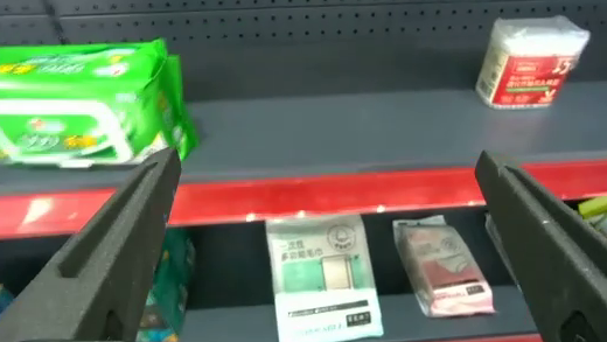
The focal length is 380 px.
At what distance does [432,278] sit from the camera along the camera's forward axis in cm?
71.6

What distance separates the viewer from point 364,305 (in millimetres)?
674

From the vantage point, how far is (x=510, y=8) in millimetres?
598

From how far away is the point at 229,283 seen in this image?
2.584 ft

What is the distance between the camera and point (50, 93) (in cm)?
32.5

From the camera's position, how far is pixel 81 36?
589 millimetres

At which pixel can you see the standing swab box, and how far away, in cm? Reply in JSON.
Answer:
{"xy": [530, 62], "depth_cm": 40.8}

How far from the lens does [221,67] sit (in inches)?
21.75

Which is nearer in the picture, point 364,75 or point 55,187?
point 55,187

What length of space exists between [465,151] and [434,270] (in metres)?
0.41

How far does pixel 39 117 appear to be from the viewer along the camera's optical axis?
0.34m

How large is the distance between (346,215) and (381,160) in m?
0.38

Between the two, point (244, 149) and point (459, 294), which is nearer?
point (244, 149)

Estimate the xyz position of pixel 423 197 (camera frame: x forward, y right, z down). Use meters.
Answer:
(0.380, 0.117, 0.027)

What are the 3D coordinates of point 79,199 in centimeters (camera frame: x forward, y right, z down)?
(37.6, -22.0, 2.8)

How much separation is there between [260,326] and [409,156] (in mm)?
493

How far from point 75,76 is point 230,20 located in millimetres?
309

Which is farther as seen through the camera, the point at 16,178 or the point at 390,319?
the point at 390,319
